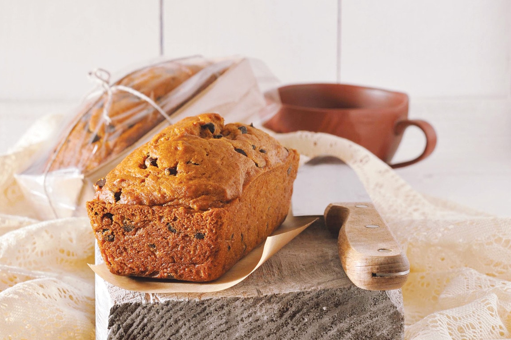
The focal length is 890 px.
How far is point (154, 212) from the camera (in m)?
0.475
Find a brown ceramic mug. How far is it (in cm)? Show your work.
Position in the image: (351, 116)
Endpoints: (282, 101), (436, 136)
Apparent size = sqrt((436 - 282)**2 + (136 - 101)**2) = 158 px
Physical size ~ 13.7 cm
Distance from the camera = focal length * physical size / apparent size = 890 * 13.7 / 158 = 77.2 cm
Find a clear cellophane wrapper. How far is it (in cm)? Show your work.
Position in the image: (135, 123)
Endpoints: (21, 187), (255, 60)
Apparent size = sqrt((255 - 21)**2 + (187 - 60)**2) = 266 px
Physical size ~ 20.4 cm
Distance from the camera = focal length * physical size / apparent size = 890 * 20.4 / 266 = 68.3 cm
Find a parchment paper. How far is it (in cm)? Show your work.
Position in the image: (227, 278)
Endpoints: (110, 283), (315, 219)
Apparent size = sqrt((315 - 110)**2 + (283 - 219)**2) = 215 px
Physical size ~ 11.7 cm
Distance from the camera = focal length * physical size / apparent size = 890 * 11.7 / 215 = 48.4 cm
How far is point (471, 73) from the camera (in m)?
0.990
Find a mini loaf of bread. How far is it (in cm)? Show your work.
Position in the image: (192, 199)
Endpoints: (98, 243), (297, 154)
Apparent size = sqrt((297 - 98)**2 + (243 - 154)**2) = 218 px
Physical size ~ 11.9 cm
Distance from the camera = focal length * physical size / apparent size = 890 * 11.9 / 218 = 48.6 cm
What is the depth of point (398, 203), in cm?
67.5
